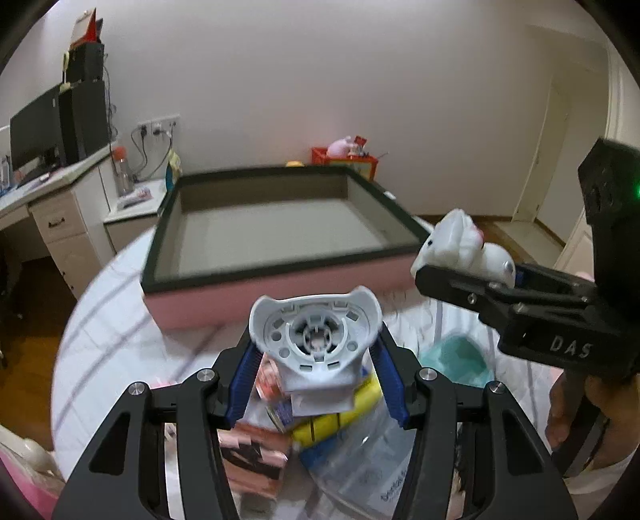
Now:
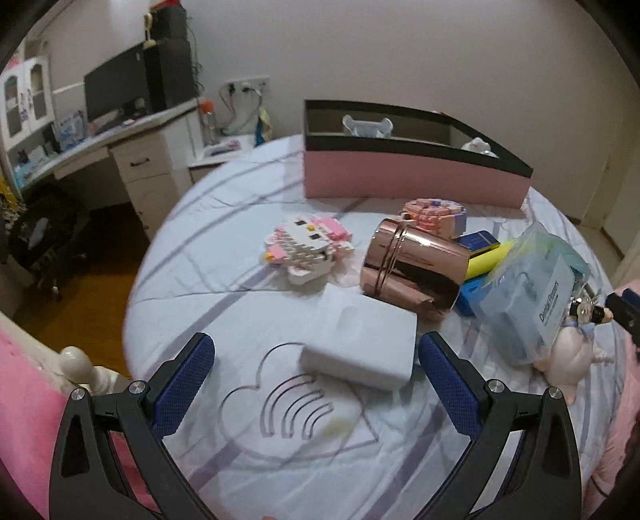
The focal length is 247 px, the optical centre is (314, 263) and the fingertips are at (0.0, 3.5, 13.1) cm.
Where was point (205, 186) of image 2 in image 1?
[81, 314]
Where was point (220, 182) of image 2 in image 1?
[92, 309]
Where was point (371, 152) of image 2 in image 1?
[218, 285]
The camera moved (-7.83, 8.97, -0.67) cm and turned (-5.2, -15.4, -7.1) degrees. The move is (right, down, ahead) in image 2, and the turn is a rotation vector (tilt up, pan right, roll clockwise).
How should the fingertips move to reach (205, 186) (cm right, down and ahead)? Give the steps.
In image 1: (81, 314)
Lens distortion: too large to triangulate
Estimated depth ≈ 23.5 cm
Right of the camera ≈ -11.6 cm
Down from the camera ≈ -8.2 cm
From the fingertips = (right, down, depth) − fingertips = (-11.6, -8.2, 23.5) − (0.0, 3.5, 13.1) = (-11.6, -11.7, 10.4) cm
Is that point where the fingertips would close? no
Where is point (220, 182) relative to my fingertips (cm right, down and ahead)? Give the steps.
In image 1: (92, 309)
Lens distortion: too large to triangulate
Estimated depth ≈ 23.8 cm
Right of the camera ≈ -10.0 cm
Down from the camera ≈ -8.6 cm
From the fingertips = (right, down, depth) − fingertips = (-10.0, -8.6, 23.8) − (0.0, 3.5, 13.1) = (-10.0, -12.1, 10.7) cm
Is that point where the fingertips would close? no
